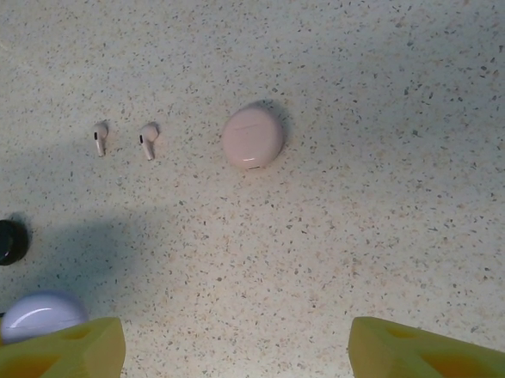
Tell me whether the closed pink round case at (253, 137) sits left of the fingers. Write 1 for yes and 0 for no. 0
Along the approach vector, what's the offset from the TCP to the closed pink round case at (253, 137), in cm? 18.7 centimeters along the approach axis.
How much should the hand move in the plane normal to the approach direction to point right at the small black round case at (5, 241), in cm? In the gripper's own frame, pointing the fingers straight at the small black round case at (5, 241) calls for a shift of 23.7 centimeters to the left and 11.1 centimeters down.
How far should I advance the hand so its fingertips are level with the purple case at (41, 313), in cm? 8.5 centimeters.
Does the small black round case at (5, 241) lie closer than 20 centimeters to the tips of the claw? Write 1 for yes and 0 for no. 0
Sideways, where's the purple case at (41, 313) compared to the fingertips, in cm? Roughly 11.6 centimeters to the left for the purple case at (41, 313).
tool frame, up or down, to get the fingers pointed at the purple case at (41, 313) To aim directly at the purple case at (41, 313), the end effector must shift, in its own frame, down.
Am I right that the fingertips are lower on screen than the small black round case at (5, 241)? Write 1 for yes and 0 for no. 1.
